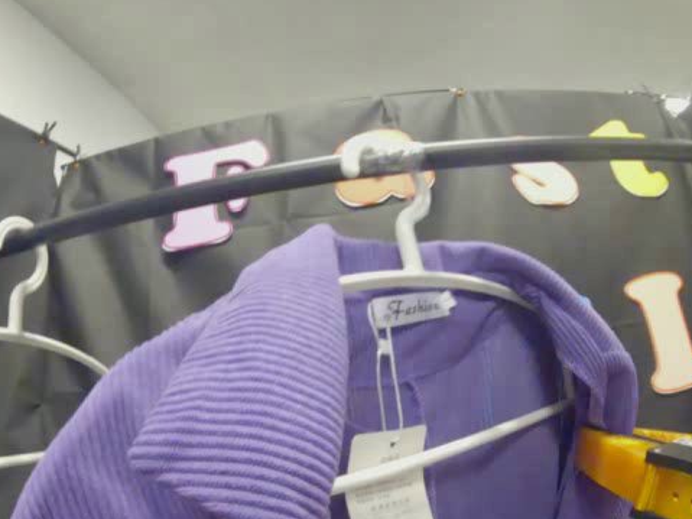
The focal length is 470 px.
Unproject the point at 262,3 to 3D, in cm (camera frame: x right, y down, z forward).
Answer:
(-34.3, -152.7, 203.1)

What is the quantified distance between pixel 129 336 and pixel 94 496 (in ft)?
3.116

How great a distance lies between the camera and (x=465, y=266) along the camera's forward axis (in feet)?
0.869

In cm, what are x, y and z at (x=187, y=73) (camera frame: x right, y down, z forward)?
(-86.6, -129.7, 243.8)

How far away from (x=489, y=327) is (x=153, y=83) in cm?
282.0

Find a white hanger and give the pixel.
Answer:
(422, 278)

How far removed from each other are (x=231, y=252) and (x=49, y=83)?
160.2 cm

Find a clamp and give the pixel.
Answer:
[672,483]

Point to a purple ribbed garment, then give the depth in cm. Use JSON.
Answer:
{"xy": [236, 443], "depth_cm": 9.7}

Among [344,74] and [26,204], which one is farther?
[344,74]

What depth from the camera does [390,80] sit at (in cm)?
264.9

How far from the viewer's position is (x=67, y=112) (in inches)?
71.05

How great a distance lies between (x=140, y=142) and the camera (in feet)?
4.016

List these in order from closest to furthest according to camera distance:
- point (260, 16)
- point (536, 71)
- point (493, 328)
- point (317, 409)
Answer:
point (317, 409), point (493, 328), point (260, 16), point (536, 71)

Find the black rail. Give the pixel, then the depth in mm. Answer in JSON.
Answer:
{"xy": [568, 152], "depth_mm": 276}

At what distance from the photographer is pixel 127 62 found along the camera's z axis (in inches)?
88.68

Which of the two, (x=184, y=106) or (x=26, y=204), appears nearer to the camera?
(x=26, y=204)

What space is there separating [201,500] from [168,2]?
255.3 centimetres

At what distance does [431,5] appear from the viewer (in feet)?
6.739

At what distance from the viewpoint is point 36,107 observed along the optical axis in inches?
62.38

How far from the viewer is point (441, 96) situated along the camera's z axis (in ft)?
4.015

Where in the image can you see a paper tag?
(393, 518)
